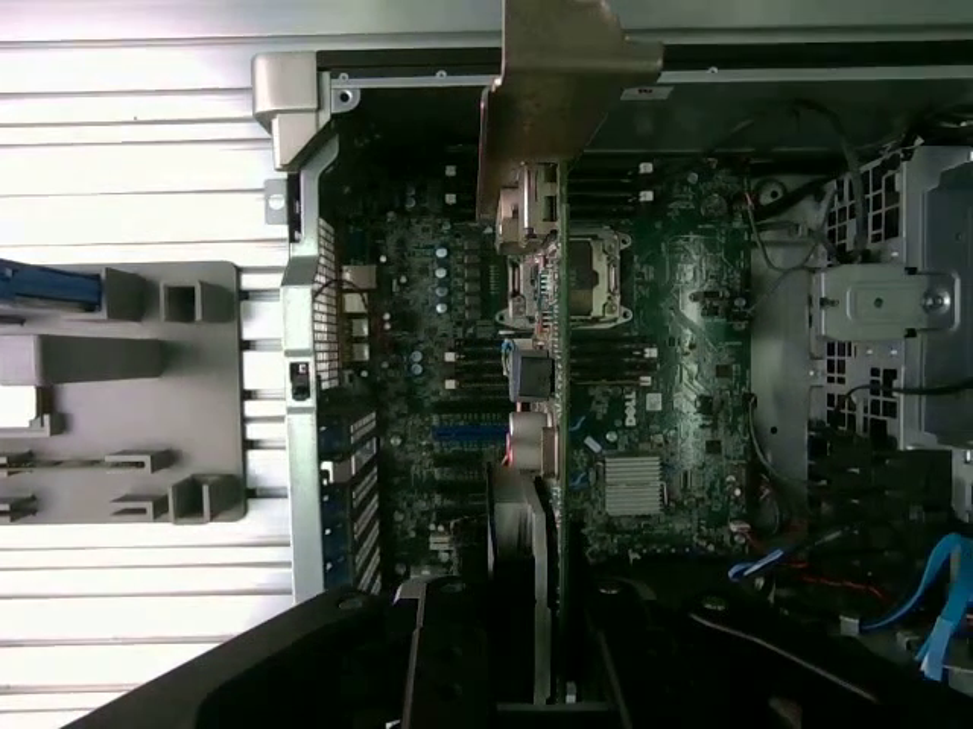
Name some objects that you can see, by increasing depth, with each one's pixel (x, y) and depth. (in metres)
1. blue cable: [931, 656]; 0.311 m
2. blue cable: [739, 571]; 0.369 m
3. silver heat sink: [634, 486]; 0.456 m
4. green motherboard: [443, 401]; 0.458 m
5. green motherboard: [665, 388]; 0.458 m
6. gray plastic tray: [193, 410]; 0.475 m

